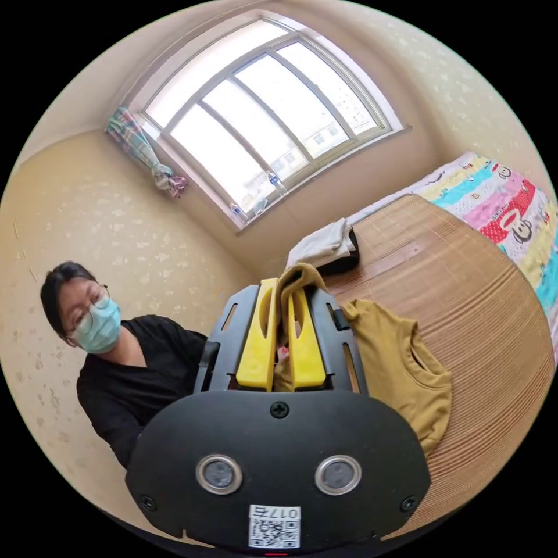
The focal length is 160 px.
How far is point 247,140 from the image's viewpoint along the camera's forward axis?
1124 millimetres

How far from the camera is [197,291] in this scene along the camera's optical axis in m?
1.276

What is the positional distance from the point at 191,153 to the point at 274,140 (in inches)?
34.17

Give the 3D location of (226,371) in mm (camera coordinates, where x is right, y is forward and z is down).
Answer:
(-23, 61, 36)

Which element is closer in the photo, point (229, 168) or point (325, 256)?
point (325, 256)

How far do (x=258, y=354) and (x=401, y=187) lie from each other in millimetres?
1663

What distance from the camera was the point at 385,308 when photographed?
44.3 cm

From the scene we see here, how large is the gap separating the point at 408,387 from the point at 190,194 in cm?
200.3

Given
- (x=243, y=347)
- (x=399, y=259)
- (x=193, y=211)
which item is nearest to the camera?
(x=243, y=347)

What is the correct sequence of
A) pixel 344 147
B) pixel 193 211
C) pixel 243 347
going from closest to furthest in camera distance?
1. pixel 243 347
2. pixel 344 147
3. pixel 193 211

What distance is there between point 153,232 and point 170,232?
179mm

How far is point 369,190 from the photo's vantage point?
1.104m

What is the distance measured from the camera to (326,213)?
4.293 feet

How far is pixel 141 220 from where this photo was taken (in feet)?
3.285

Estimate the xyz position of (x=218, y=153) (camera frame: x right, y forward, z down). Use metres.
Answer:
(-0.609, 1.215, -1.287)

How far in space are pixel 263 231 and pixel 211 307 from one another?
2.804 ft

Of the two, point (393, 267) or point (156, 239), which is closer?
point (393, 267)

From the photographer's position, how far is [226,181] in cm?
139.2

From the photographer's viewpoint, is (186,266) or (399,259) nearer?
(399,259)

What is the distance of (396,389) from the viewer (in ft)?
0.895

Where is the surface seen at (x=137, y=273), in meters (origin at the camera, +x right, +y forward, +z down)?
(-0.990, 0.869, -0.086)

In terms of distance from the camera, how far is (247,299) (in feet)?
0.319

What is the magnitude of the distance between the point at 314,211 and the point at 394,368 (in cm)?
132.0
